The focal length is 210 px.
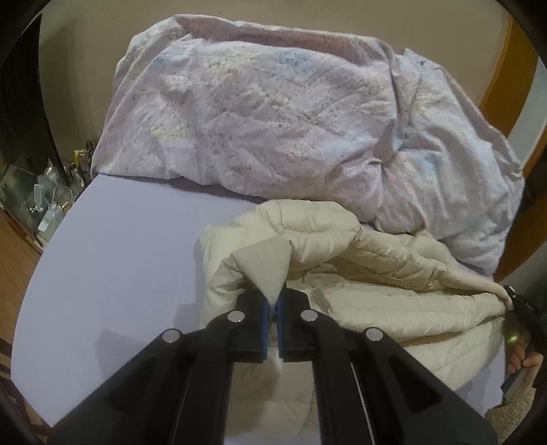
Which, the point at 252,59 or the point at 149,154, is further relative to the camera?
the point at 149,154

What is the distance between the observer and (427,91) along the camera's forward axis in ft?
0.84

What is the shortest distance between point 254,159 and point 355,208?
19.1 cm

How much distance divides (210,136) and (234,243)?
17.3cm

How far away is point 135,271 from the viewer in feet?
0.78

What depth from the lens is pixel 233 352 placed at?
0.197 feet

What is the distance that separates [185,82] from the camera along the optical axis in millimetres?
252

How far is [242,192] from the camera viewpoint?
0.35 m

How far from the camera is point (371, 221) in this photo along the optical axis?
0.39m

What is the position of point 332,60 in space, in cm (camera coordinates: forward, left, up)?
(25.0, -9.5, 25.7)

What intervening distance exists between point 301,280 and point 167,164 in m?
0.27

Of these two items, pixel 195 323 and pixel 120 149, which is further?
pixel 120 149

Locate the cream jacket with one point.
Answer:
[359, 274]

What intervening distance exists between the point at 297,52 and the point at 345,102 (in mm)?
112

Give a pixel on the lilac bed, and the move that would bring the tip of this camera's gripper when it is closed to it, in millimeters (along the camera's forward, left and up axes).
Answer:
(120, 257), offset (111, 218, -13)

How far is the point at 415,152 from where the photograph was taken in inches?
12.27

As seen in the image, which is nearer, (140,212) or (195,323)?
(195,323)

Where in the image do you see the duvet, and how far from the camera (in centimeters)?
(274, 113), 27.5 centimeters

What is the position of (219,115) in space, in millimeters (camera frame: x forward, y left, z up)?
(276, 78, 159)

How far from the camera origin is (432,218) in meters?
0.34
